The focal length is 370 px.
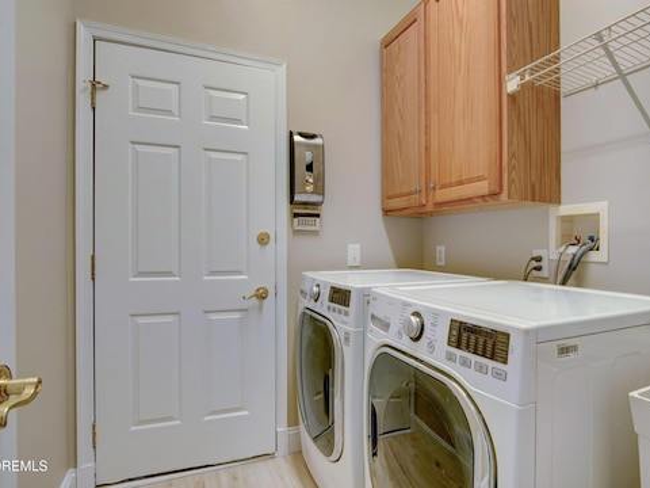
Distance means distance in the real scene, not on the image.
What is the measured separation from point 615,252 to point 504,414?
3.22ft

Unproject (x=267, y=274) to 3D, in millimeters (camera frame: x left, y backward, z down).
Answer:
(307, -2091, 170)

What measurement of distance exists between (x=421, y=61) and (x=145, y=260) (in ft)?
5.77

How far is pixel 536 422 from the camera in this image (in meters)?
0.69

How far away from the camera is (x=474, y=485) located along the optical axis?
0.79m

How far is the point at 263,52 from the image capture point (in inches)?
83.4

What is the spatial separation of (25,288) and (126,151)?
79cm

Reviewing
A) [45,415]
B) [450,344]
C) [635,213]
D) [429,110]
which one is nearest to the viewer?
[450,344]

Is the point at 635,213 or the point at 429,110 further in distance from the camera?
the point at 429,110

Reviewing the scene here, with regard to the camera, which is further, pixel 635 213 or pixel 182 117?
pixel 182 117

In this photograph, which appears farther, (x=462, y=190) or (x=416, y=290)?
(x=462, y=190)

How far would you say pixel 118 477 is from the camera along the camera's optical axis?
74.2 inches

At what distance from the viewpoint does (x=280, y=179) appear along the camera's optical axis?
2.12 m

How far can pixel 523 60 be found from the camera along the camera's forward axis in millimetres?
1402

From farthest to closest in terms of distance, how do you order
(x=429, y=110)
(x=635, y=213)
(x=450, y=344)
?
1. (x=429, y=110)
2. (x=635, y=213)
3. (x=450, y=344)

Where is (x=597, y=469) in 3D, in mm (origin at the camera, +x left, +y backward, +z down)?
(-633, -776, 523)

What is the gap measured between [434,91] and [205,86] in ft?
3.92

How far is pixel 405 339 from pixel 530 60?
1.26 metres

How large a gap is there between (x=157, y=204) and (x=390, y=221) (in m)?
1.33

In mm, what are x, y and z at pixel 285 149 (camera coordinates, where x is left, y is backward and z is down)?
(214, -2123, -537)

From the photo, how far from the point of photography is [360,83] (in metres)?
2.29

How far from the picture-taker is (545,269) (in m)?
1.54

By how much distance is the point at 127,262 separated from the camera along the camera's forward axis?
1912 mm
